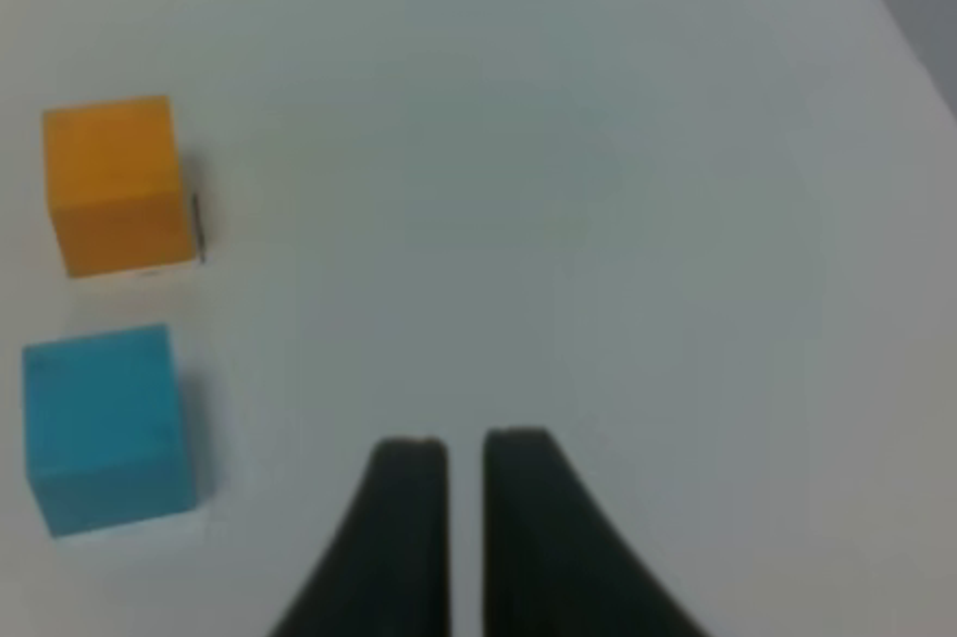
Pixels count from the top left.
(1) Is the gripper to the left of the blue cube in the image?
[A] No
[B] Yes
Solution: [A]
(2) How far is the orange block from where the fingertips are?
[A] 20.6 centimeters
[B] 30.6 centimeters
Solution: [B]
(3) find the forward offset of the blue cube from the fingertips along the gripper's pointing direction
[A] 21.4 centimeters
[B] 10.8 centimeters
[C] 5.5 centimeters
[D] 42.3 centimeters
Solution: [A]
